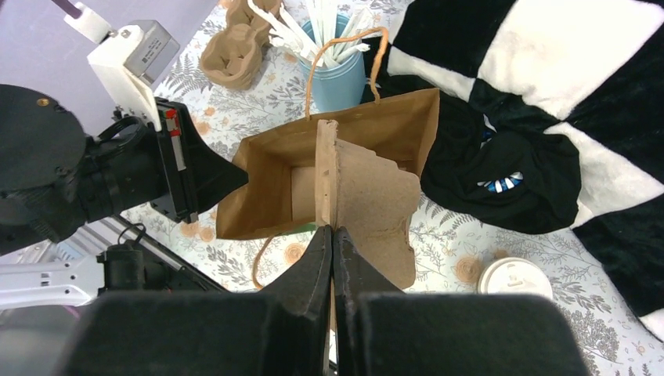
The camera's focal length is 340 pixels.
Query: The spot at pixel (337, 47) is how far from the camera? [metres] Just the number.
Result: 0.507
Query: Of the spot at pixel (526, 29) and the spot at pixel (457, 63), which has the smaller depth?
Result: spot at pixel (526, 29)
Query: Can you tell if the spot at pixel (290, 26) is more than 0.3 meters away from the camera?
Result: Yes.
